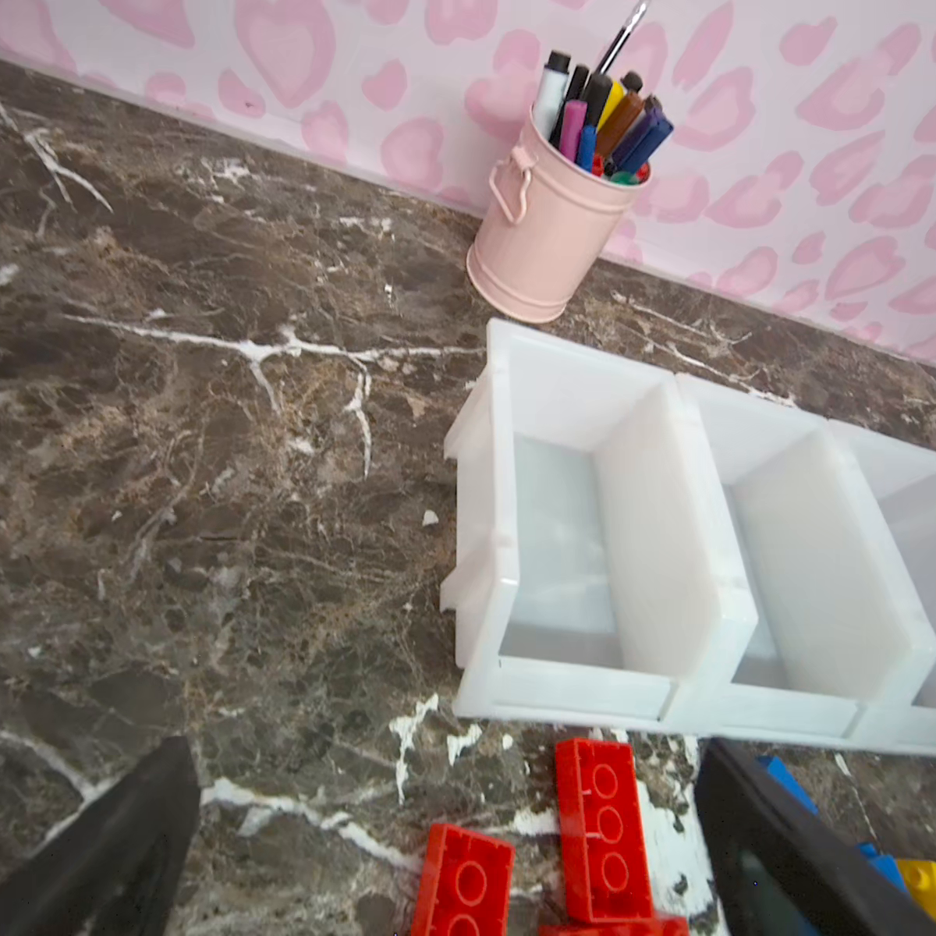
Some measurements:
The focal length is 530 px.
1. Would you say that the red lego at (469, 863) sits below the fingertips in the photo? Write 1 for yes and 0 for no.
1.
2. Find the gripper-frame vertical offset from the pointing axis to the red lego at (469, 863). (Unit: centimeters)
14.0 cm down.
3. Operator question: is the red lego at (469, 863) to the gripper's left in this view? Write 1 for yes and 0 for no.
0
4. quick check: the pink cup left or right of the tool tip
Right.
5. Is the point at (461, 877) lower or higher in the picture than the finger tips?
Lower.
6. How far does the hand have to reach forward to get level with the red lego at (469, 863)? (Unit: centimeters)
6.1 cm.
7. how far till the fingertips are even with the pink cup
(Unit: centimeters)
32.0 cm.
